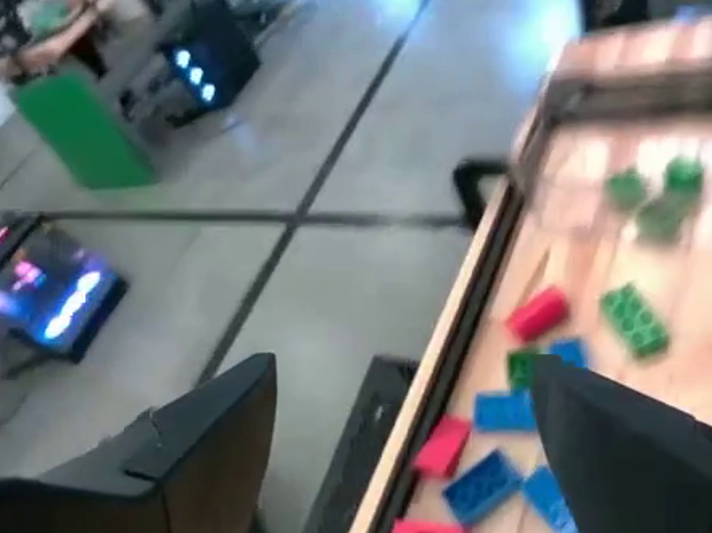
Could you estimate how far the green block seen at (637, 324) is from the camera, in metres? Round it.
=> Approximately 0.45 metres.
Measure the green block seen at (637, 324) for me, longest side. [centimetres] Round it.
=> About 7 centimetres.
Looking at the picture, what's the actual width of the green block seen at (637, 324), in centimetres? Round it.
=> Best guess: 4 centimetres.
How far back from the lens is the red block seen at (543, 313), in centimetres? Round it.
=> The camera is 49 centimetres from the red block seen at (543, 313).
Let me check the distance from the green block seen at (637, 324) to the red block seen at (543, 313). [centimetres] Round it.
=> They're about 8 centimetres apart.
